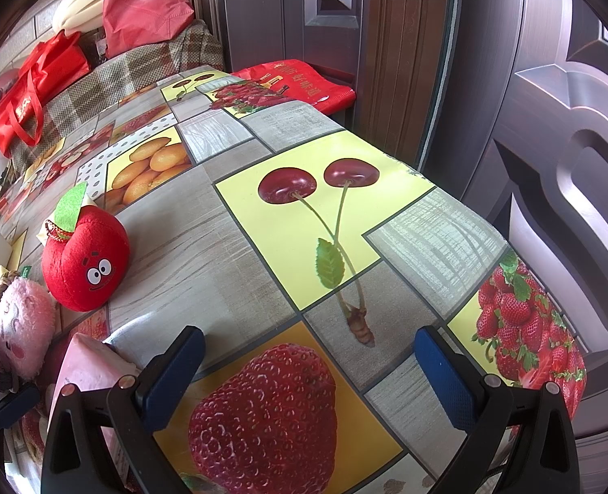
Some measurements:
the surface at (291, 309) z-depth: 0.114 metres
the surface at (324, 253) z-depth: 0.132 metres
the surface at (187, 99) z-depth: 0.301 metres
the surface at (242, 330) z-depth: 0.109 metres
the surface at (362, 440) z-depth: 0.079 metres
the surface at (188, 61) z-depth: 0.472 metres
